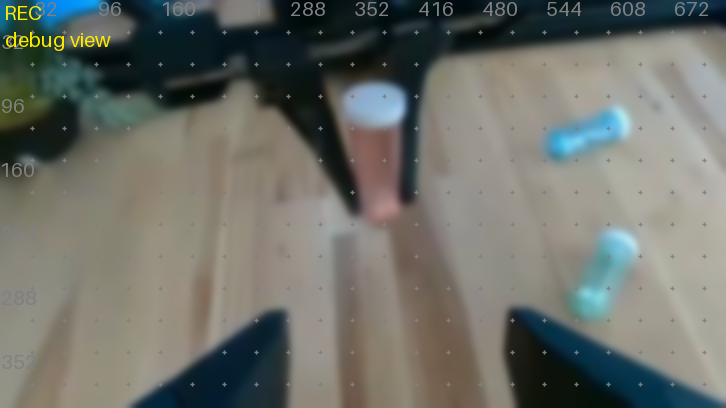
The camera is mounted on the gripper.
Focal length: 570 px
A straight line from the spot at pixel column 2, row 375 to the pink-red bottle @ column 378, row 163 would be 0.300 m long.
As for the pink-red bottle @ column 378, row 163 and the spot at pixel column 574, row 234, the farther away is the spot at pixel column 574, row 234.
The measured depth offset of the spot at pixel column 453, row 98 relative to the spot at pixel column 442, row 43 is 0.263 m.
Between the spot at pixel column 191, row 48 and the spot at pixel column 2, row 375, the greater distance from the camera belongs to the spot at pixel column 2, row 375.
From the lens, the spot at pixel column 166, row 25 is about 0.245 m away.
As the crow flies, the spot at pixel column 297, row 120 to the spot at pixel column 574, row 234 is 0.247 m.
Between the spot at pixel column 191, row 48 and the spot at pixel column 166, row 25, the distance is 0.016 m.
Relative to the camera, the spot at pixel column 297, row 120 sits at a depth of 0.265 m.
